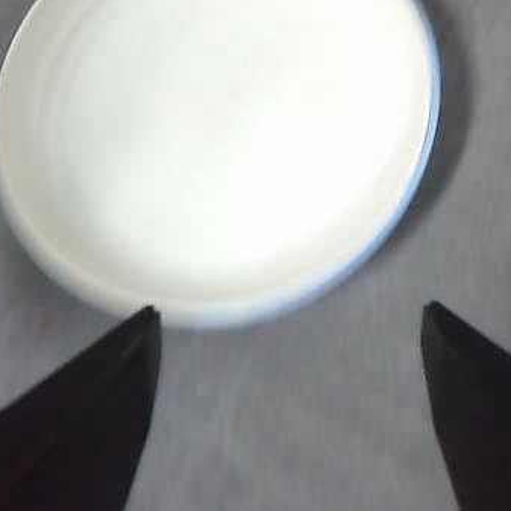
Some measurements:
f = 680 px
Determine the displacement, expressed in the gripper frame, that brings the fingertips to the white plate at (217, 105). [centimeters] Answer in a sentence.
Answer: Go 3.5 cm to the left, 2.2 cm down and 21.7 cm forward.
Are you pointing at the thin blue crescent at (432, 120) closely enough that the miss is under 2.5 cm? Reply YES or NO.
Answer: NO
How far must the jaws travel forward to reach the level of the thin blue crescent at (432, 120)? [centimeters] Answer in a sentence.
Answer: The gripper's remaining advance to be level with the thin blue crescent at (432, 120) is 16.0 cm.
